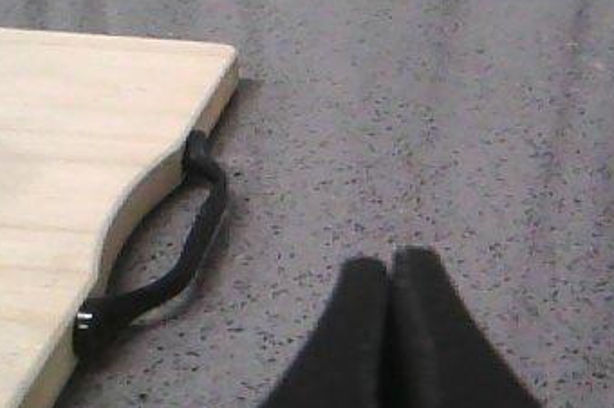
Question: Need to know: does aligning with the black strap handle require a leftward move of the jaws?
(A) No
(B) Yes
Answer: B

Question: How far ahead, along the approach direction, is the black strap handle from the gripper fingers?
(A) 21 cm
(B) 10 cm
(C) 44 cm
Answer: B

